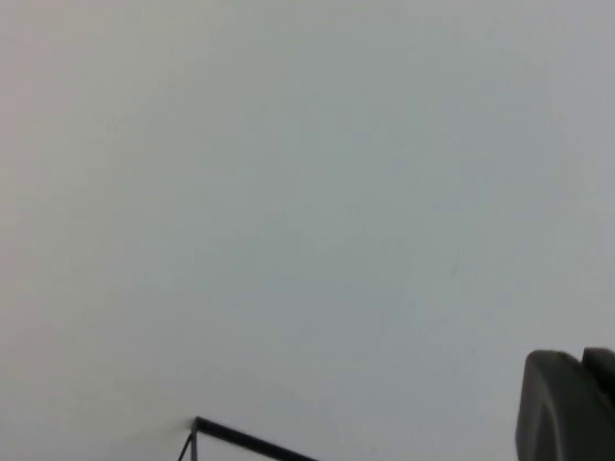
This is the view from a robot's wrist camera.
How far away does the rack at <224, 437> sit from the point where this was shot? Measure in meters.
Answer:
0.70 meters
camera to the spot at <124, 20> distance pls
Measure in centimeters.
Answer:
56 centimeters
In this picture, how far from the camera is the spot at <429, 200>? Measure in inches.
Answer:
25 inches
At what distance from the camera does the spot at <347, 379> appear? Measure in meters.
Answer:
0.71 meters
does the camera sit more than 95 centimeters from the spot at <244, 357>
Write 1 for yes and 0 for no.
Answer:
0
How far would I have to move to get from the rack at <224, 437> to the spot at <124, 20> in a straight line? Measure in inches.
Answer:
17 inches
